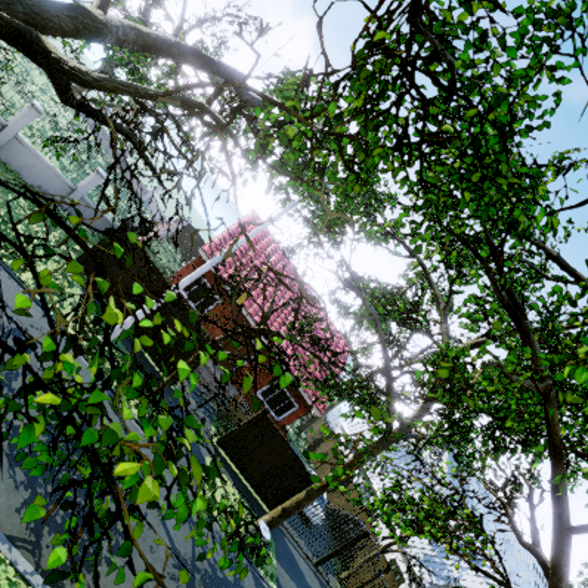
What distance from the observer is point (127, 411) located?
202 centimetres

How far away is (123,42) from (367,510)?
27.7 m

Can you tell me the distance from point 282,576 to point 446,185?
15.5 metres

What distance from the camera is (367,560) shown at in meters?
20.7

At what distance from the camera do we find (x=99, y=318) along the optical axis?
2.59 meters

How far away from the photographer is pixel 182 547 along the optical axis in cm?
1220

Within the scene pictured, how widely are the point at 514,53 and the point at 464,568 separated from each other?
26.7m

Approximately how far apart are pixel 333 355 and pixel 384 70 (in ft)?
30.3

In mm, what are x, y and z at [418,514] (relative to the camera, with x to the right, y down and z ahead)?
(2788, 5075, 11051)

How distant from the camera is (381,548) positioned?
23.0 meters

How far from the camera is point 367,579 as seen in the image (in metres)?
22.8

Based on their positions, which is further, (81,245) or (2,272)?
(2,272)

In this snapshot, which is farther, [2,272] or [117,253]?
[2,272]

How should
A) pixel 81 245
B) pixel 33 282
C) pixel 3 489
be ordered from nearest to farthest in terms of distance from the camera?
pixel 81 245
pixel 3 489
pixel 33 282

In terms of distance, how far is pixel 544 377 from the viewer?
755cm

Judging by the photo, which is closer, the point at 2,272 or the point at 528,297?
the point at 2,272

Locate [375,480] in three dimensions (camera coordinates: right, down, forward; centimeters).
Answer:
(519, 1231, 3143)

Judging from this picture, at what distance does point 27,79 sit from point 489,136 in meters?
31.5

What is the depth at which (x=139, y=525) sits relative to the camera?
3.00 m

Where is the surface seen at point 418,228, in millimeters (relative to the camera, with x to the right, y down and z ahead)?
(1510, -808, 6112)

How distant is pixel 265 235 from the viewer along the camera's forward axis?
2787cm

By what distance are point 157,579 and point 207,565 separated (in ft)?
41.5

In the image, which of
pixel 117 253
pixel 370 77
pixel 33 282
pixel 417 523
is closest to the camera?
pixel 117 253
